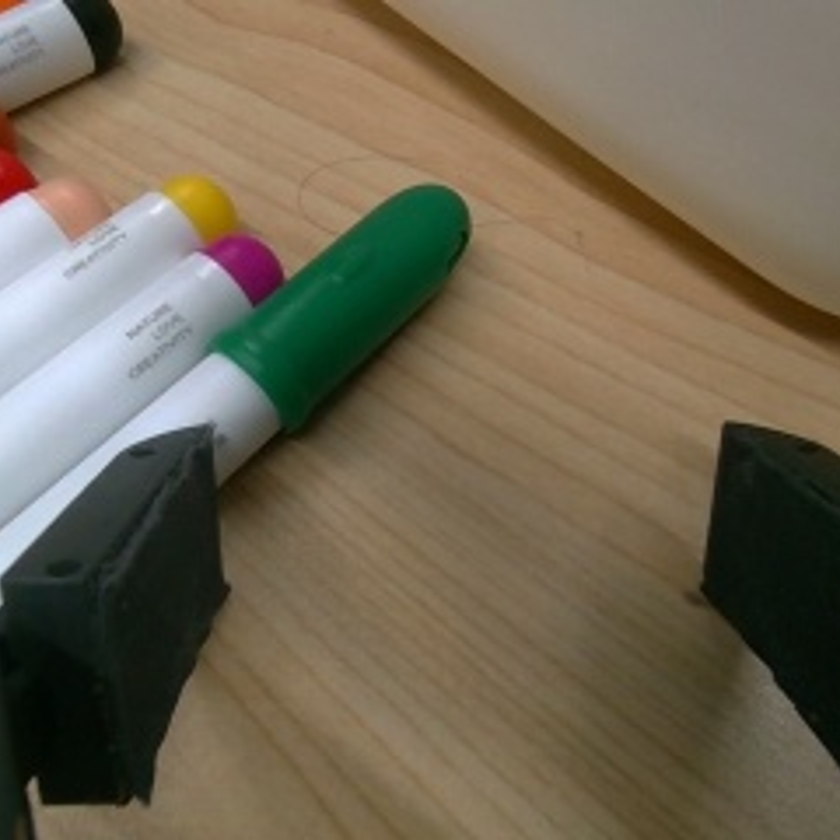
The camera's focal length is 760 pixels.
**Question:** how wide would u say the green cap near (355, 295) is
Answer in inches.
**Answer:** approximately 0.6 inches

